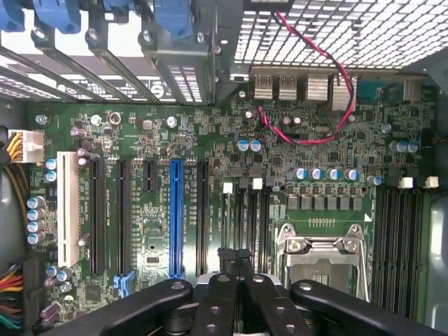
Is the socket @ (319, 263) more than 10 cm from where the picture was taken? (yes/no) yes
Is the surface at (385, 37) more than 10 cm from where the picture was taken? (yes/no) yes
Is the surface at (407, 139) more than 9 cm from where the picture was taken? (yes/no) yes
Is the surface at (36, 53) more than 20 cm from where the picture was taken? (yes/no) no
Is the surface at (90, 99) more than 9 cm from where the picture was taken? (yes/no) yes
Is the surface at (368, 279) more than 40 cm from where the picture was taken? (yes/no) no
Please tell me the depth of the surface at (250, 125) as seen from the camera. 21.7 cm
